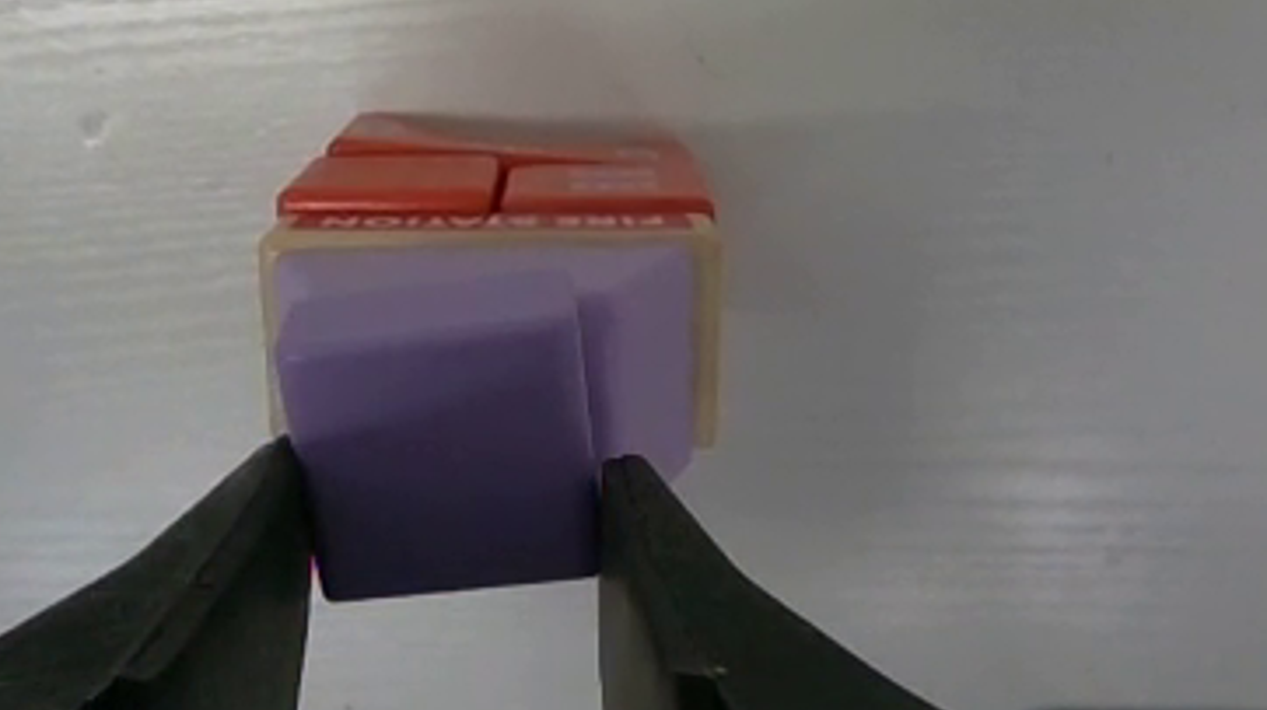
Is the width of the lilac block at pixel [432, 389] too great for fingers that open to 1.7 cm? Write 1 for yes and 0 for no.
1
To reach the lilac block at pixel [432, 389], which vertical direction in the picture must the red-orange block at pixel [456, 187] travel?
down
